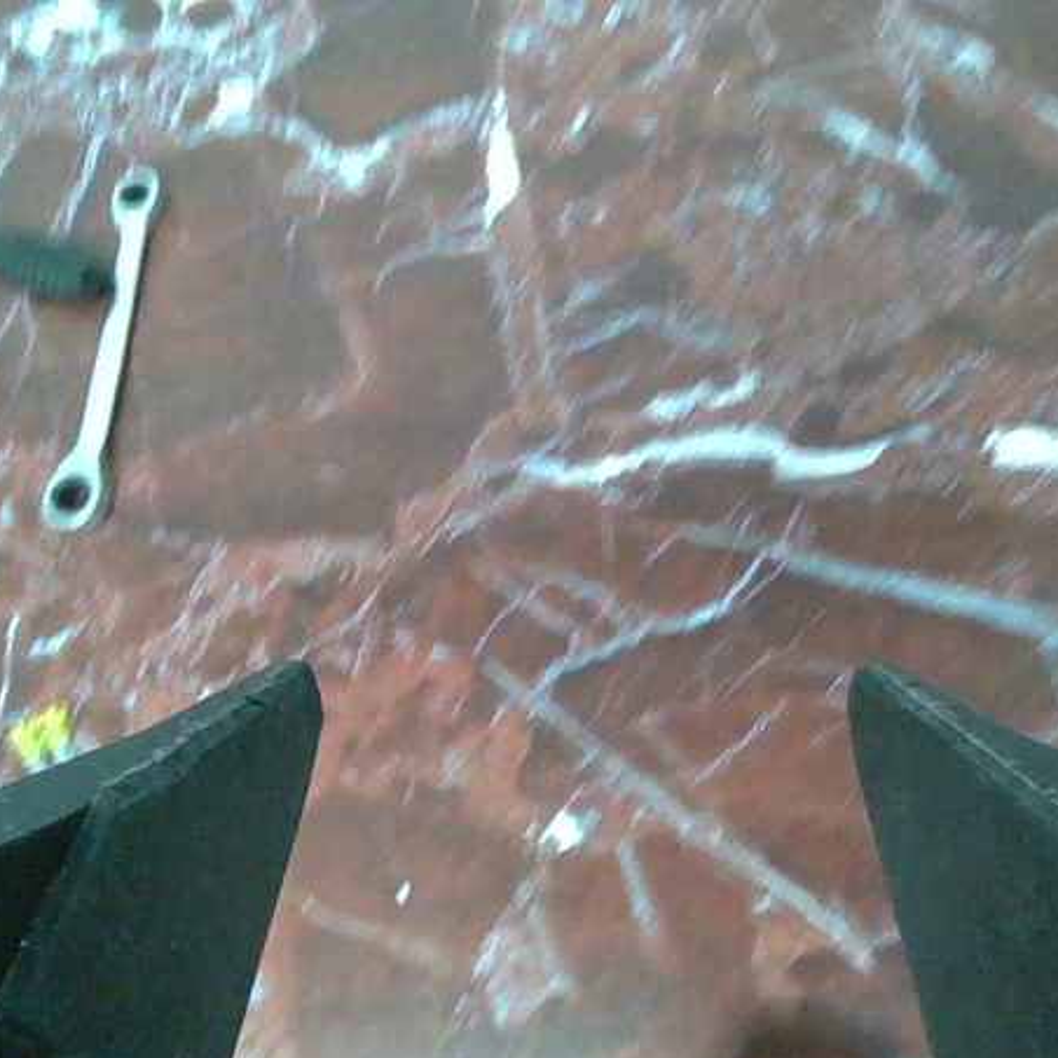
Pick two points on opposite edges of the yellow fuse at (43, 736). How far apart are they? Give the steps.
True size ≈ 2.2 cm
Opposite edges: (12, 752), (71, 723)
Size in pixels = √((71 - 12)² + (752 - 723)²) = 66 px
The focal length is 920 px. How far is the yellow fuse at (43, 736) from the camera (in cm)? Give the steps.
Depth = focal length · true size / size in pixels = 920 · 2.2 / 66 = 30.7 cm
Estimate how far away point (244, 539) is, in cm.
30.6
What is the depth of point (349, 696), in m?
0.287
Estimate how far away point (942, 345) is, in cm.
28.5
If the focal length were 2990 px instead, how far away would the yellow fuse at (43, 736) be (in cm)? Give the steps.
Depth = focal length · true size / size in pixels = 2990 · 2.2 / 66 = 99.7 cm
